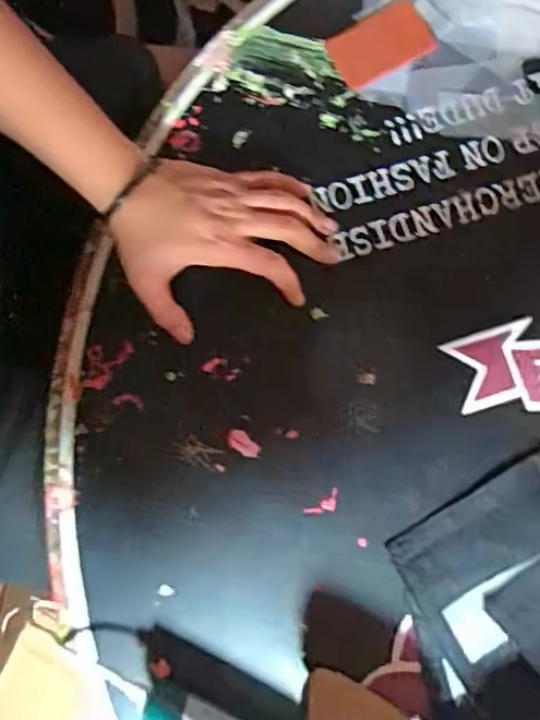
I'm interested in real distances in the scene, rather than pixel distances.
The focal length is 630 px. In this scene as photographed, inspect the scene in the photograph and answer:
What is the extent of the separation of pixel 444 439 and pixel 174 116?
338 mm

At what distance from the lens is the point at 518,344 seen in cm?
51.4

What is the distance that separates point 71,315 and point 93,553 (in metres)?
0.177

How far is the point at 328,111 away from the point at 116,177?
0.192m

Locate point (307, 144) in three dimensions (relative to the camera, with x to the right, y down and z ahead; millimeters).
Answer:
(32, -182, 509)

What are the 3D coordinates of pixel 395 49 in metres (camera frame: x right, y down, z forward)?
(0.109, -0.267, 0.508)

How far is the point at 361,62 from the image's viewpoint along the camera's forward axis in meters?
0.507

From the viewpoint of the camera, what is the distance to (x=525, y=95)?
1.702 ft

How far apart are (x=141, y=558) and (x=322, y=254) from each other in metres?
0.264

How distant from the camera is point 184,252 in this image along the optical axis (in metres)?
0.465

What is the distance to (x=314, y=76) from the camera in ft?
1.672

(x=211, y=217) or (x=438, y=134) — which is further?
(x=438, y=134)

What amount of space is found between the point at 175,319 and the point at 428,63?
0.308 metres

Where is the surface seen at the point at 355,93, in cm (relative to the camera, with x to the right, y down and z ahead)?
(7.4, -22.9, 51.2)

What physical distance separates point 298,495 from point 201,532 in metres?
0.077

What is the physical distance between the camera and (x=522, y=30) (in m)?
0.513

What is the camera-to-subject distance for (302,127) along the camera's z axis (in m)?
0.511

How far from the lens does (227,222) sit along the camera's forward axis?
18.50 inches

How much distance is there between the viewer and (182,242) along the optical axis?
0.462 metres

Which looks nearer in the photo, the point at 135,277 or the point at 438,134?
the point at 135,277
